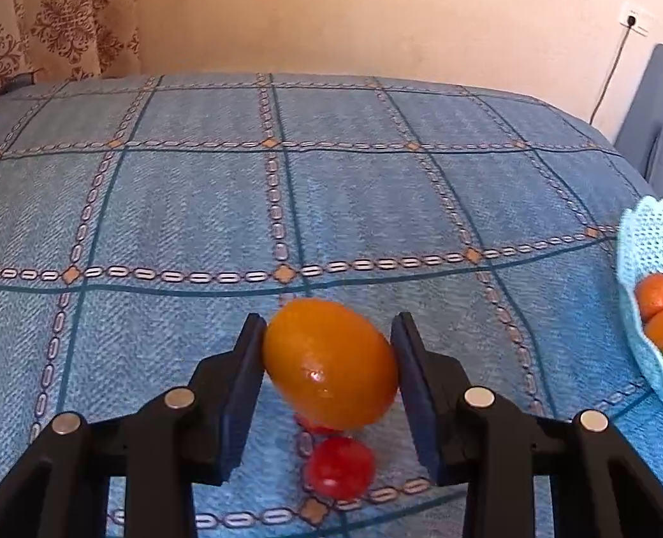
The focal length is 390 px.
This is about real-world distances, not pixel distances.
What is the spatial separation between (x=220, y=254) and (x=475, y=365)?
15.8 cm

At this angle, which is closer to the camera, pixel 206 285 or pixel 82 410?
pixel 82 410

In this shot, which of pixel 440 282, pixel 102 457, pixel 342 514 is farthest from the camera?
pixel 440 282

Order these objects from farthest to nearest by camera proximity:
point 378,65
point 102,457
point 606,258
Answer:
point 378,65, point 606,258, point 102,457

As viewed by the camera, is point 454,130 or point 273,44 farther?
point 273,44

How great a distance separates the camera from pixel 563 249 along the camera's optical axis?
26.5 centimetres

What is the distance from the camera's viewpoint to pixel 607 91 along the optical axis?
3.482 ft

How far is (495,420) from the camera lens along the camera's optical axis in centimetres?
7.4

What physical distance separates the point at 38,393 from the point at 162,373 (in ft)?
0.224

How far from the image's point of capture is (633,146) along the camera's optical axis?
1.135m

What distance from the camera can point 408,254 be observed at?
24.6cm

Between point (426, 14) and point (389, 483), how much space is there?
106.0 centimetres

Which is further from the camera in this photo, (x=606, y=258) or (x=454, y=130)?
(x=454, y=130)

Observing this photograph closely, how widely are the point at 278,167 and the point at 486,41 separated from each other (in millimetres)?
982

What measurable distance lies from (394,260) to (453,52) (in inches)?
38.27

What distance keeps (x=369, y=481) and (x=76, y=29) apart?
69.8 centimetres

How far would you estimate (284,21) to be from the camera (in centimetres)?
83.7

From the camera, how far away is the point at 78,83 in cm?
34.8

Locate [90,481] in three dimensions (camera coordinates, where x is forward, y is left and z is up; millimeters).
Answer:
(60, 48, -45)

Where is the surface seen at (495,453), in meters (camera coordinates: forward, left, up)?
(0.065, -0.031, -0.036)

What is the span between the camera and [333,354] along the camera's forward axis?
105mm

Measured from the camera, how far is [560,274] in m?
0.248

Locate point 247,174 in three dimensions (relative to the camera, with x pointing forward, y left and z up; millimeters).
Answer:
(271, 60, 67)
